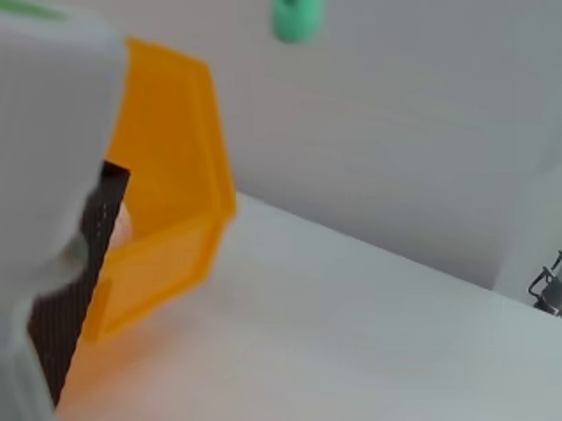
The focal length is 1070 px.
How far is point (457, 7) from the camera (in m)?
0.775
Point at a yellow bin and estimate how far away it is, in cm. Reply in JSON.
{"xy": [168, 143], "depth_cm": 49.5}
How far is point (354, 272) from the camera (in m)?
0.686
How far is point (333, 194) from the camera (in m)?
0.809
